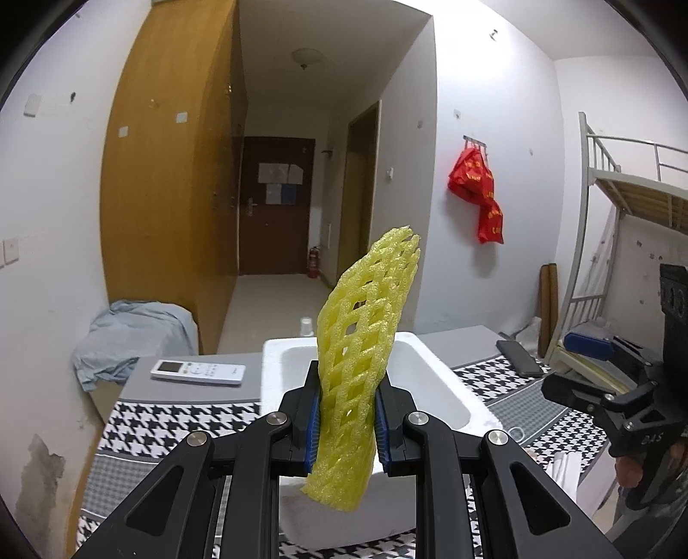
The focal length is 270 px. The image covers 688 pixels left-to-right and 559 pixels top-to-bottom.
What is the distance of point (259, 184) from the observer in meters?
3.330

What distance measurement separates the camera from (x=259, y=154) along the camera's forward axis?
125.15 inches

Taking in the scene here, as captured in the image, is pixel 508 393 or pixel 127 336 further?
pixel 127 336

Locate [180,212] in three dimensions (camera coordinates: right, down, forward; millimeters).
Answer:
(-819, -428, 1073)

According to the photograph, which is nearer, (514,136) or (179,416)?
(179,416)

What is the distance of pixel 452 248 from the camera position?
148.5 centimetres

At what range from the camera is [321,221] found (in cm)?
370.3

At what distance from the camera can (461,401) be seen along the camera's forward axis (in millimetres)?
192

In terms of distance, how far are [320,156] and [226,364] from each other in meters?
3.691

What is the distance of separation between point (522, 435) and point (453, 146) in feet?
4.906

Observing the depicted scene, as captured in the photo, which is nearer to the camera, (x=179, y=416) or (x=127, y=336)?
(x=179, y=416)

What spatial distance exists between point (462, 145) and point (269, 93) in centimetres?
279.2

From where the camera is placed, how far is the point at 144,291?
113.1 cm

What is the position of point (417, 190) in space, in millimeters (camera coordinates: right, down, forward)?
(432, -657, 1463)

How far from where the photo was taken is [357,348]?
0.092 metres

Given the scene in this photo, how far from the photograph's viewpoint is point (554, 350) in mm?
1191

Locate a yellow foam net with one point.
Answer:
(358, 361)

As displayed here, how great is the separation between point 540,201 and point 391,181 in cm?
126.9
